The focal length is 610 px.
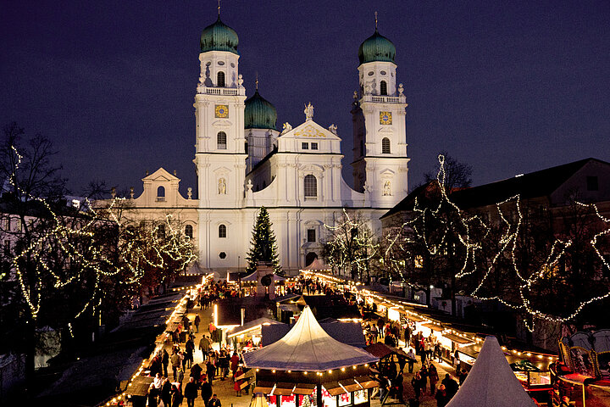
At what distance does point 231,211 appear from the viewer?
6406 cm

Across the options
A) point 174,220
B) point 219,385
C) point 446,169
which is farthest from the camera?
point 174,220

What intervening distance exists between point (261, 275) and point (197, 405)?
20197mm

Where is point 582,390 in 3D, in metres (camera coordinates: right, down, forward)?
(6.23, 4.19, 13.71)

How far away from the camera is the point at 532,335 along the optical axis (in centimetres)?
2228

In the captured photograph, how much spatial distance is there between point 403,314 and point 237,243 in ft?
133

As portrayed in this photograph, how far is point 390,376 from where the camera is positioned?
18328 millimetres

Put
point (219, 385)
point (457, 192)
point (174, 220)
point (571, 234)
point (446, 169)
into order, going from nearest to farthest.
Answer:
point (219, 385) < point (571, 234) < point (446, 169) < point (457, 192) < point (174, 220)

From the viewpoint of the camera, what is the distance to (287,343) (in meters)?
15.7

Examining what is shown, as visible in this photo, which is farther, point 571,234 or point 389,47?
point 389,47

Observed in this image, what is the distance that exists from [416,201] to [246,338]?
54.5ft

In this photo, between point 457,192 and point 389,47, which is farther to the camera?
point 389,47

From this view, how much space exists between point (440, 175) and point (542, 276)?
11.0 metres

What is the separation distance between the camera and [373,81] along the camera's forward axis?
219 ft

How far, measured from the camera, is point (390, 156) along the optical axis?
217ft

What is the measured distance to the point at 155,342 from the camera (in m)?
19.9

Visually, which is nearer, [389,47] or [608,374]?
[608,374]

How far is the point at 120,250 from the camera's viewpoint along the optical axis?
31766 millimetres

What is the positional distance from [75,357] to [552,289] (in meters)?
18.0

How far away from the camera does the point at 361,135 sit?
69.8 meters

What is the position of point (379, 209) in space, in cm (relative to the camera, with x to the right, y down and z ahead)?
(811, 69, 6606)

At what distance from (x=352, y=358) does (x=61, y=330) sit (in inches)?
538

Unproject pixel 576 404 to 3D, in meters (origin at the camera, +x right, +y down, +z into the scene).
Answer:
(6.22, 4.59, 14.00)
